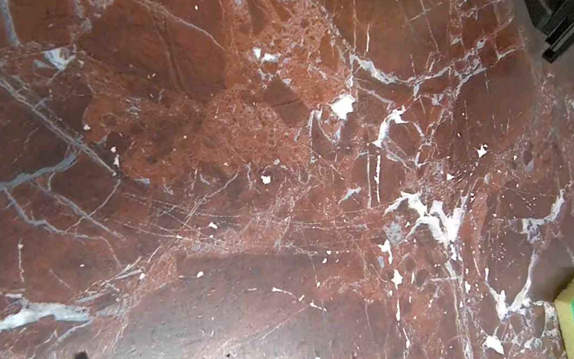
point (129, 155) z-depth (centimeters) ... 18.2
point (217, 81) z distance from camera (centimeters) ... 20.9
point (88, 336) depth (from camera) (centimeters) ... 16.9
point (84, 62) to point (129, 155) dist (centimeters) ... 4.7
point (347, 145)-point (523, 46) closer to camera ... point (347, 145)
